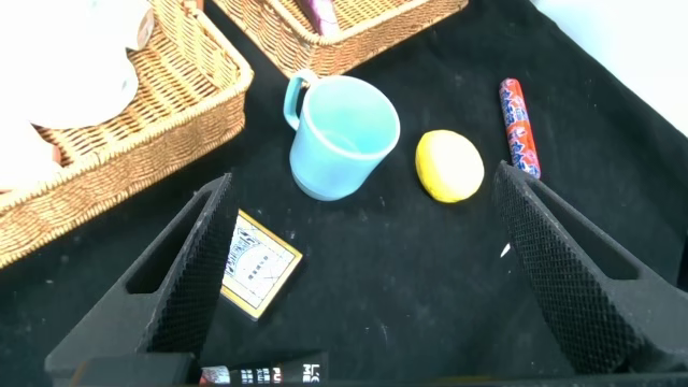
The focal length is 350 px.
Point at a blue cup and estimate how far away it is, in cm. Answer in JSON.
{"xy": [345, 127], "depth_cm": 32.7}
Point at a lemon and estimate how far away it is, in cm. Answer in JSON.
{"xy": [449, 168], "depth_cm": 34.6}
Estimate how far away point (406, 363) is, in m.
0.286
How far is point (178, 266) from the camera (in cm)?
8.0
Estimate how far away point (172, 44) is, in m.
0.353
